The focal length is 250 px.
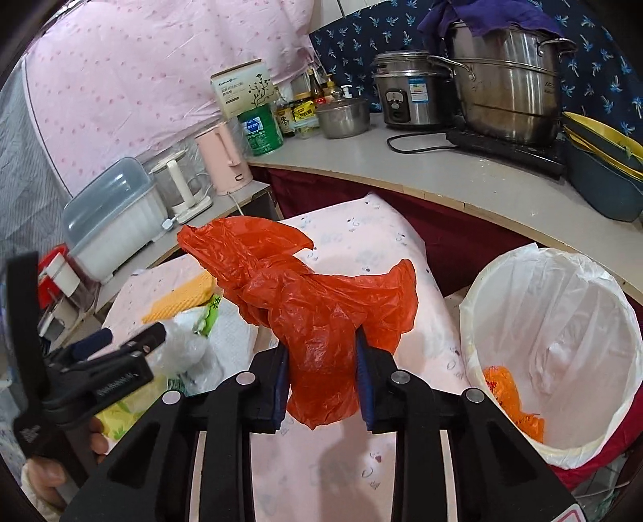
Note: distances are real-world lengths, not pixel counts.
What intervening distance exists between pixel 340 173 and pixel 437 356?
41.9cm

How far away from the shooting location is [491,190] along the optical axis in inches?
12.57

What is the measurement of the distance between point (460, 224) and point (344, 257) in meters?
0.28

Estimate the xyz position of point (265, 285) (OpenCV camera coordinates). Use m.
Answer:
(-0.029, 0.008, 0.123)

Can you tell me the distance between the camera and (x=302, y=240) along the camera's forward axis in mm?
157

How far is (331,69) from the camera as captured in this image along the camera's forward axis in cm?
94.3

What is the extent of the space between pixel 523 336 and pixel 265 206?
0.77 meters

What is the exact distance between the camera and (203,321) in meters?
0.29

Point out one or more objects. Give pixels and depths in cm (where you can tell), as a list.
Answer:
- white-lined bin (555,329)
- crumpled red plastic bag (304,297): 11.4 cm

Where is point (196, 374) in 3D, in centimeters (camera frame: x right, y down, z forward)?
(-14.3, 11.7, 23.7)

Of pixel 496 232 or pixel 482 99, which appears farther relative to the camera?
pixel 482 99

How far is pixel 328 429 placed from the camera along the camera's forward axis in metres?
0.18

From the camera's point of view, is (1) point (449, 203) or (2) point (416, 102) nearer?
(1) point (449, 203)

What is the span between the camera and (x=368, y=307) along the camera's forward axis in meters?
0.12

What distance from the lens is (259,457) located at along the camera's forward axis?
173 millimetres

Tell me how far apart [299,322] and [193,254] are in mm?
84

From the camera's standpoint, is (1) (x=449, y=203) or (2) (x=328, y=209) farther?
(2) (x=328, y=209)

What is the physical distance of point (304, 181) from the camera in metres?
0.72
